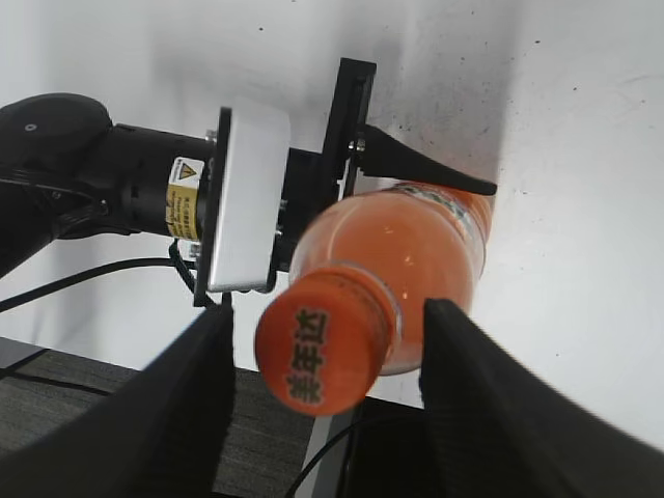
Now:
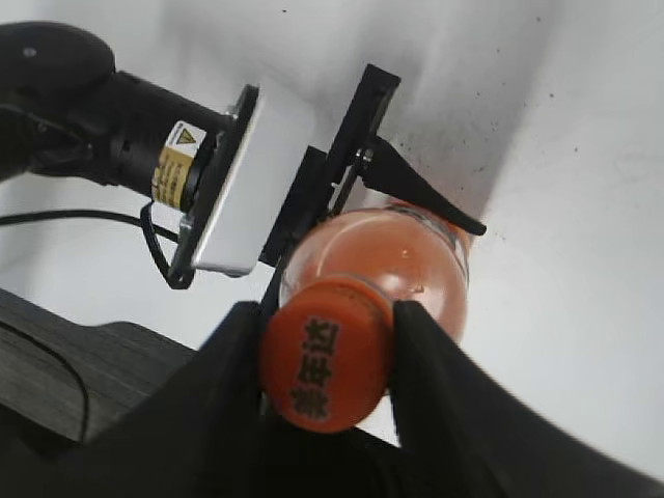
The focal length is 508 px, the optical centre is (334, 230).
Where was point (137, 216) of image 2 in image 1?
[168, 256]
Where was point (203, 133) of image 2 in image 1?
[201, 163]
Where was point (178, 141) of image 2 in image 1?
[180, 176]
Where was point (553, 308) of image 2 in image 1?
[592, 253]
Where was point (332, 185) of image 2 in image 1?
[337, 182]
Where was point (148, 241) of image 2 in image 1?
[184, 277]
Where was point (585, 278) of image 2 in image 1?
[617, 215]
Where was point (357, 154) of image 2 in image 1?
[350, 146]
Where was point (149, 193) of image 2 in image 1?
[167, 232]
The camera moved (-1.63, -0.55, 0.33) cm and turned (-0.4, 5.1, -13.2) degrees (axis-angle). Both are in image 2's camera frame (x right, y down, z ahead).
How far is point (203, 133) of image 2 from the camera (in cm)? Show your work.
In image 1: (201, 163)
Lens distortion: small
With the camera's turn undone = (201, 163) rotated by (0.4, -5.1, 13.2) degrees = (172, 123)
Disparity in x = 172 - 203 = -31 px
Pixels from centre = 172 - 334 = -162 px
Depth = (focal length * move right - pixels from centre * move ahead) / disparity = (508 * (-1.63) - (-162) * 0.33) / (-31) = (-828.04 - (-53.46)) / (-31) = -774.58 / (-31) = 25.0 cm
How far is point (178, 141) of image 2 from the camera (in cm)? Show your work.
In image 1: (180, 176)
Lens distortion: small
With the camera's turn undone = (180, 176) rotated by (0.4, -5.1, 13.2) degrees = (147, 131)
Disparity in x = 147 - 178 = -31 px
Pixels from centre = 147 - 334 = -187 px
Depth = (focal length * move right - pixels from centre * move ahead) / disparity = (508 * (-1.63) - (-187) * 0.33) / (-31) = (-828.04 - (-61.71)) / (-31) = -766.33 / (-31) = 24.7 cm
